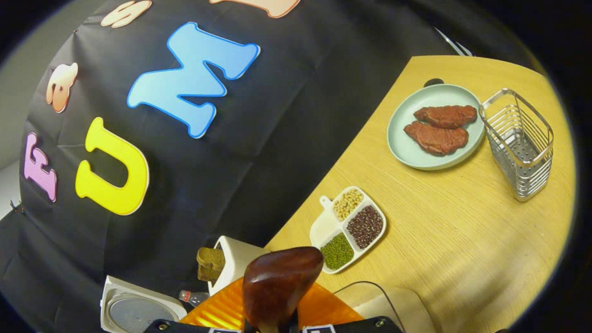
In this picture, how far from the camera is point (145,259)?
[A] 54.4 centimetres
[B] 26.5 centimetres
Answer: A
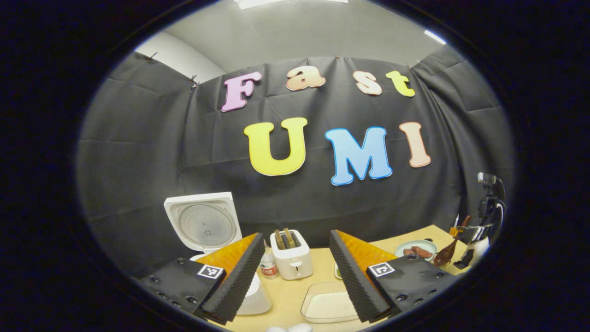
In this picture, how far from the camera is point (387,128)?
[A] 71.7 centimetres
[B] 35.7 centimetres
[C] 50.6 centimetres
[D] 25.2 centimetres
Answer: A
